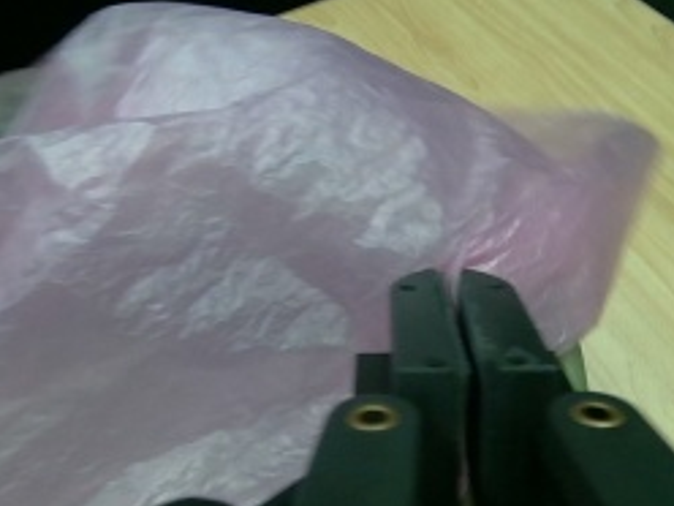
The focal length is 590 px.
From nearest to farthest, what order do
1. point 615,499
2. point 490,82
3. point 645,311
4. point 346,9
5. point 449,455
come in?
1. point 615,499
2. point 449,455
3. point 645,311
4. point 490,82
5. point 346,9

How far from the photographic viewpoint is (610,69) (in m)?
0.458

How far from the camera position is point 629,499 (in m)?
0.052

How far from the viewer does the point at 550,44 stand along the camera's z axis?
486 mm

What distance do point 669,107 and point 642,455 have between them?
0.447m

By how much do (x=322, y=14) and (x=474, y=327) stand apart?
1.705 feet

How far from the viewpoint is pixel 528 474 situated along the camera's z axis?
0.238 ft

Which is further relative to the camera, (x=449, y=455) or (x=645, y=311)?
(x=645, y=311)

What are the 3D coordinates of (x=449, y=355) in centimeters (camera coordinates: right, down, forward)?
(1.5, 1.4, 7.8)

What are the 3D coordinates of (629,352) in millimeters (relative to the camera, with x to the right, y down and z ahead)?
(164, 56, 314)

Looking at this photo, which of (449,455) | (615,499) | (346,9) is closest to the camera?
(615,499)

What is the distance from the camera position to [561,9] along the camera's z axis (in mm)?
512

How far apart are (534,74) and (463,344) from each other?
43.5 cm

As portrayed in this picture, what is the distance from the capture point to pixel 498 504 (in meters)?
0.073

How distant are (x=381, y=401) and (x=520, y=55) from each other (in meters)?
0.473

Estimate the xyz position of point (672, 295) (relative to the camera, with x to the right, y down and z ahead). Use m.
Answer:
(0.200, 0.025, 0.332)

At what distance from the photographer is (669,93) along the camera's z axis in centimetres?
43.4

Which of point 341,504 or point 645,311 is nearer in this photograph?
point 341,504

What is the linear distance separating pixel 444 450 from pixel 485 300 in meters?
0.029

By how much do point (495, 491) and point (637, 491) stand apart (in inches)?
0.93

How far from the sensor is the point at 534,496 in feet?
0.237

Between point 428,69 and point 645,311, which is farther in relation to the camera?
point 428,69

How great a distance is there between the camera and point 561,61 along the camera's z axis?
0.471 metres
